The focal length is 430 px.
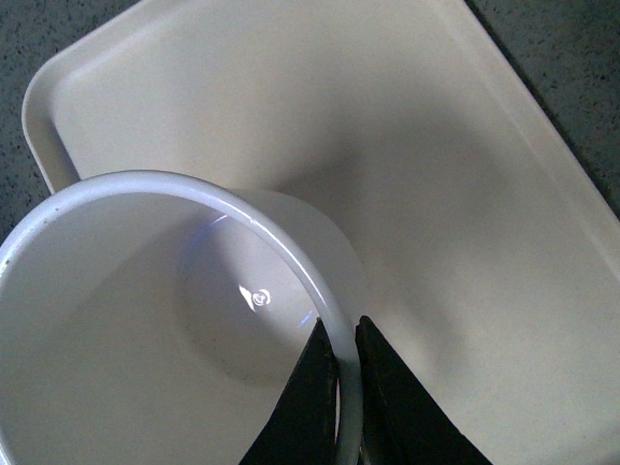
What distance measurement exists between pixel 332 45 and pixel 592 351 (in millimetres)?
183

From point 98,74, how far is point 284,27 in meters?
0.10

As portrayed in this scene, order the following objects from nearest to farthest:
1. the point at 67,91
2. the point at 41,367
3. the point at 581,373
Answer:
the point at 41,367 < the point at 581,373 < the point at 67,91

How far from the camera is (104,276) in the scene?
0.13 m

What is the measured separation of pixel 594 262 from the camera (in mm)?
186

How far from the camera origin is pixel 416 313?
191 millimetres

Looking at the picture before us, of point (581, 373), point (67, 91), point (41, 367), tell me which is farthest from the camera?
point (67, 91)

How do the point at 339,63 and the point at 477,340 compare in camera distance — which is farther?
the point at 339,63

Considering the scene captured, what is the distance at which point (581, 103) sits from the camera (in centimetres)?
19.3

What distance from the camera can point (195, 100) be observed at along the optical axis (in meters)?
0.21

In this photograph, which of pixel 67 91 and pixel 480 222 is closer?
pixel 480 222

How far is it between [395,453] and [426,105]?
0.17 m

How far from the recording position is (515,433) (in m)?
0.18

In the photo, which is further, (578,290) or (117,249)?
(578,290)

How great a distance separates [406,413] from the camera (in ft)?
0.23

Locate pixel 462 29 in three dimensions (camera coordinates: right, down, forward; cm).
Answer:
(7.2, -9.7, 20.2)

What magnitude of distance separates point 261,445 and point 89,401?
0.267 ft

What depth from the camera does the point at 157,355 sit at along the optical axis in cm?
15.5

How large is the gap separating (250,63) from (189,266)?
106 millimetres

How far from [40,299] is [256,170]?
118 mm

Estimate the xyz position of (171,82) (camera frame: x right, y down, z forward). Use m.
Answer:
(-0.070, -0.076, 0.216)

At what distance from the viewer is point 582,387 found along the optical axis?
0.18 metres

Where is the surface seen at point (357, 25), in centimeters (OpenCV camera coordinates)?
(2.3, -10.1, 20.9)
